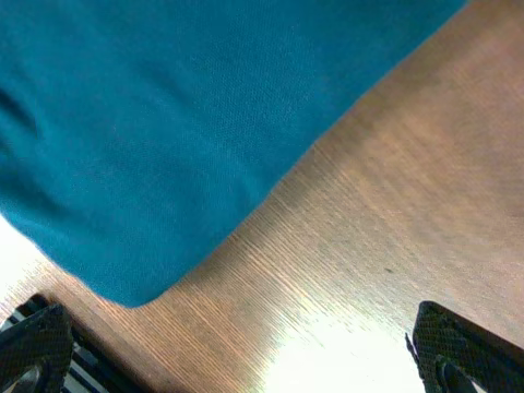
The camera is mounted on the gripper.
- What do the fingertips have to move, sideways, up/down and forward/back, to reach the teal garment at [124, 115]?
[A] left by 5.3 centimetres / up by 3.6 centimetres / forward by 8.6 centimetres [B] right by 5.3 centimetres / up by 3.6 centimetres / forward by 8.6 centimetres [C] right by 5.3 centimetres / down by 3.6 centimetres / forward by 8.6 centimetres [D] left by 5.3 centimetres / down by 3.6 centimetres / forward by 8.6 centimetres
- A
